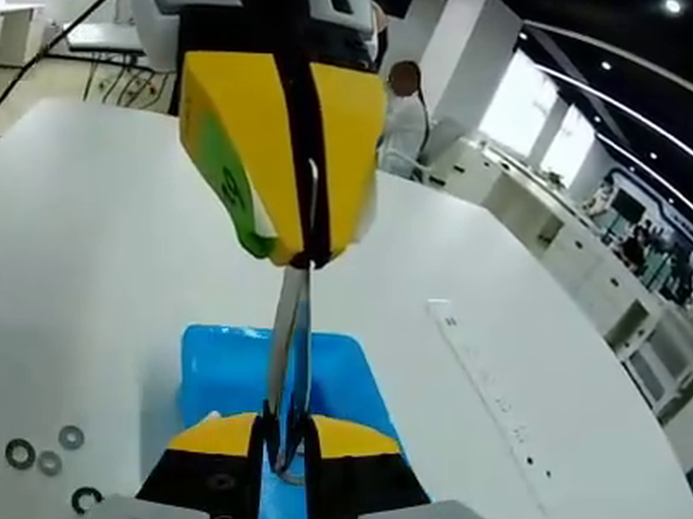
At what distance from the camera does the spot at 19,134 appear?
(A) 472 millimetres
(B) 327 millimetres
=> B
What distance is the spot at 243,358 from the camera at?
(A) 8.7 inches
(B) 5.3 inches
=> A
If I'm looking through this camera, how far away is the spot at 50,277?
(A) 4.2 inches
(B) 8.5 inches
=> B
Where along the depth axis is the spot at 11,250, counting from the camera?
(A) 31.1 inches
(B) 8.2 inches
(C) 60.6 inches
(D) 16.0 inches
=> B
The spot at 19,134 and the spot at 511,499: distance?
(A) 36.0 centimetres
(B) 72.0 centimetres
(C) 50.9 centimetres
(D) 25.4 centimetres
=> B
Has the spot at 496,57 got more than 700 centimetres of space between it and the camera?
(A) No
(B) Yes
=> A
